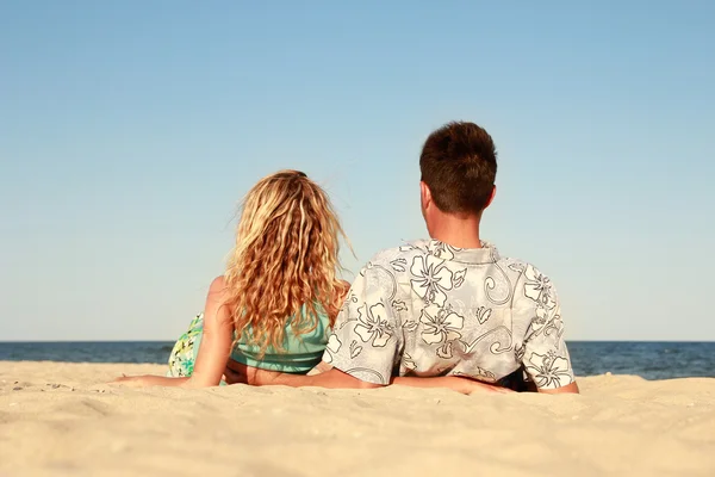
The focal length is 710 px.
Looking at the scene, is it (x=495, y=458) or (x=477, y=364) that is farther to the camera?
(x=477, y=364)

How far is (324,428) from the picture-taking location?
268 cm

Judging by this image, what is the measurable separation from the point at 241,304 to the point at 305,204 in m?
0.72

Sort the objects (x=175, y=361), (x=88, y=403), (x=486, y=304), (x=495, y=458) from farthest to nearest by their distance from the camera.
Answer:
(x=175, y=361)
(x=486, y=304)
(x=88, y=403)
(x=495, y=458)

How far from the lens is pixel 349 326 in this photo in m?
3.65

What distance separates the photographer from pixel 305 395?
10.8ft

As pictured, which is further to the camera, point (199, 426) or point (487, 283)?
point (487, 283)

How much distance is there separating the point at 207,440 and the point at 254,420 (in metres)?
0.28

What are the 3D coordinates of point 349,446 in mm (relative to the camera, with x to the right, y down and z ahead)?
(-27, 730, 2502)

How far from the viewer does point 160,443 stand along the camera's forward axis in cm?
249

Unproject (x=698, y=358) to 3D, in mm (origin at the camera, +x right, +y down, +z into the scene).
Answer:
(15166, 5320, 31672)

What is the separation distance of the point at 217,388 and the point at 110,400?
2.41 ft

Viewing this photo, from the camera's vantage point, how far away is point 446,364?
3.78 metres

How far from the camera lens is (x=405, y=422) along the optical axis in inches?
110

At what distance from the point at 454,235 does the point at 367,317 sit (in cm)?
60

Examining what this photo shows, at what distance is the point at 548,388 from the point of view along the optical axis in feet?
12.2

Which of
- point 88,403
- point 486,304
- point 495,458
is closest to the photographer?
point 495,458

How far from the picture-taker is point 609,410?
305cm

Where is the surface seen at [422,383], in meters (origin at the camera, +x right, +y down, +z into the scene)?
(0.34, 0.76, 3.73)

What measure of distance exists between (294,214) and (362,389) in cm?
121

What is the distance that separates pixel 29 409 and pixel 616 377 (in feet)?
23.6

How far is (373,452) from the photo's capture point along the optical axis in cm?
247

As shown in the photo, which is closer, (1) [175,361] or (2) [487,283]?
(2) [487,283]
